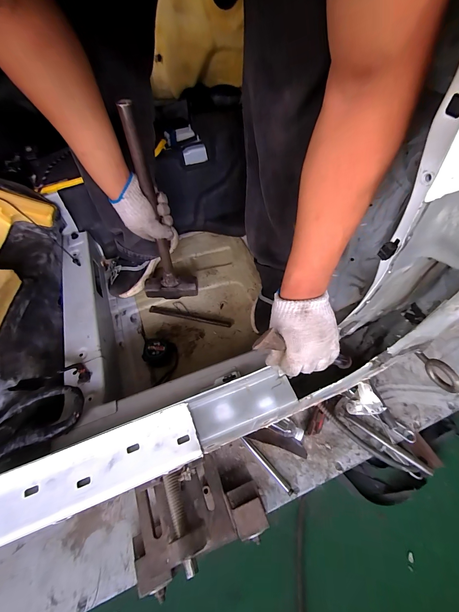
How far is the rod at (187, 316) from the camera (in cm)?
69.4
